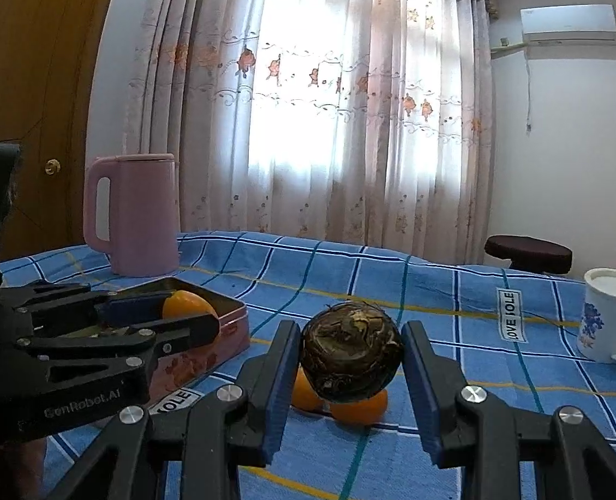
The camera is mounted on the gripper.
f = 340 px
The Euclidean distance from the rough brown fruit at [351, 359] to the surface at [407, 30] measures 1.99 meters.
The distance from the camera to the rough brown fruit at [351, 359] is 0.11 meters.
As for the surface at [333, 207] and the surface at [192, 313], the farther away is the surface at [333, 207].
